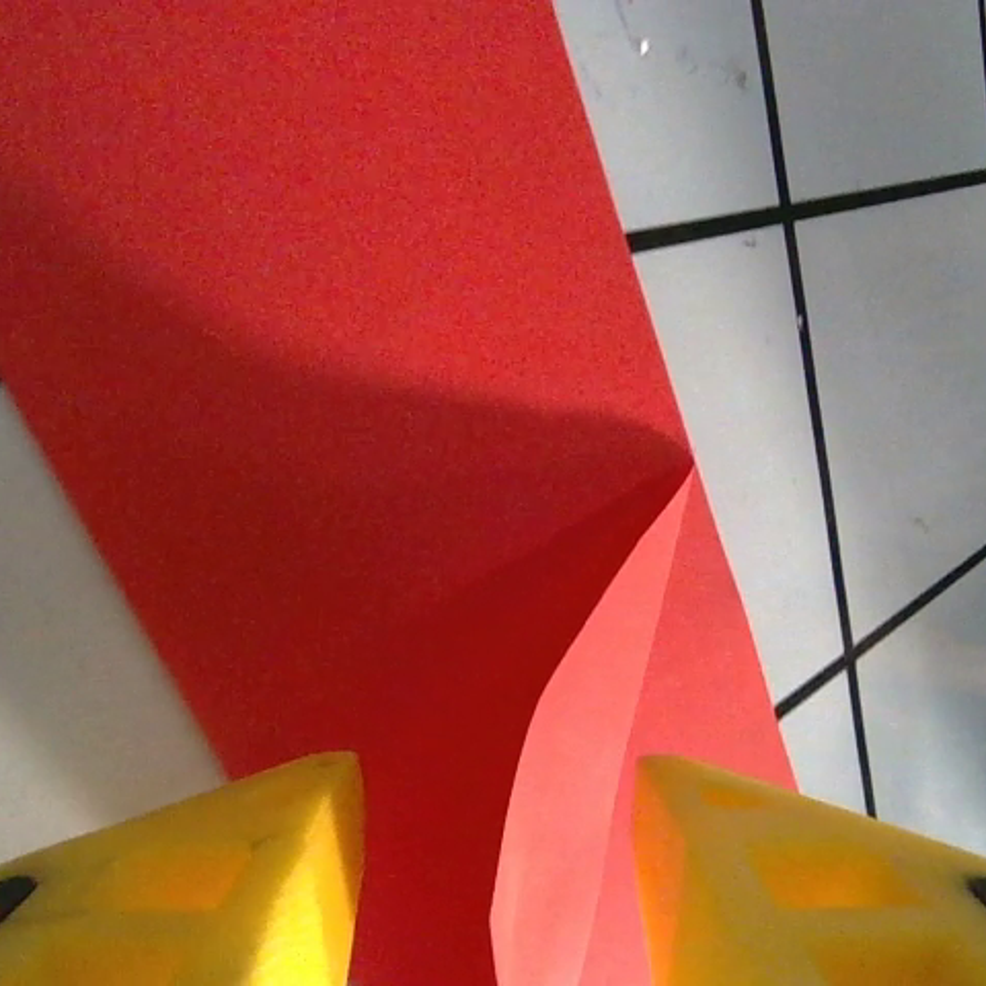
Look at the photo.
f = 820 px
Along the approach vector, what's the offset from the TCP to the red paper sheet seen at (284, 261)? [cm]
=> 3.8
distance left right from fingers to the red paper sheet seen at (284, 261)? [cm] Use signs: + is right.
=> -2.7
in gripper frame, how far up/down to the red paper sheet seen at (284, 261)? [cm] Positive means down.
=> -5.3
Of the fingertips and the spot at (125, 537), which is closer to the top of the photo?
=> the spot at (125, 537)
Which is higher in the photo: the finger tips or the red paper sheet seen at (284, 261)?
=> the red paper sheet seen at (284, 261)
